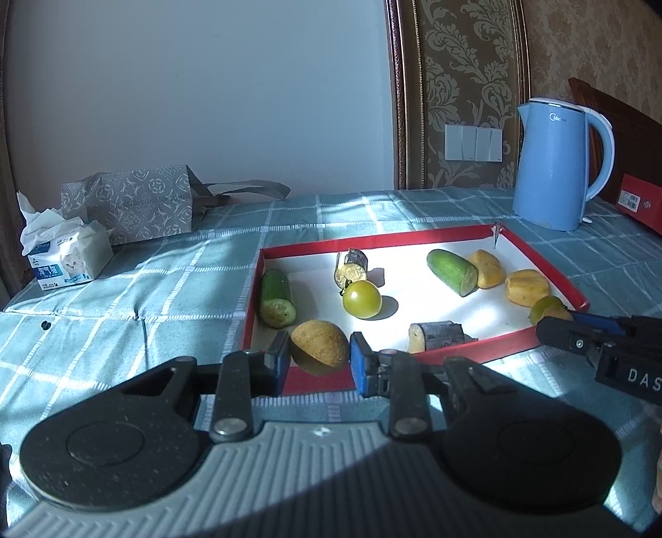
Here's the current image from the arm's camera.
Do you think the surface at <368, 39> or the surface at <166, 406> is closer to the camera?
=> surface at <166, 406>
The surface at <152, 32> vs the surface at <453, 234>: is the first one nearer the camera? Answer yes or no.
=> no
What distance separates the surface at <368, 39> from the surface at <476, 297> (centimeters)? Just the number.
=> 64.3
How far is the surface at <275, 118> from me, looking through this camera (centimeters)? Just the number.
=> 68.2
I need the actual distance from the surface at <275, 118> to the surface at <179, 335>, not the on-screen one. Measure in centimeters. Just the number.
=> 58.3
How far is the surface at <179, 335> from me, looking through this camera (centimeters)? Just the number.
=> 27.6
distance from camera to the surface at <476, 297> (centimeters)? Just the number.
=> 29.3
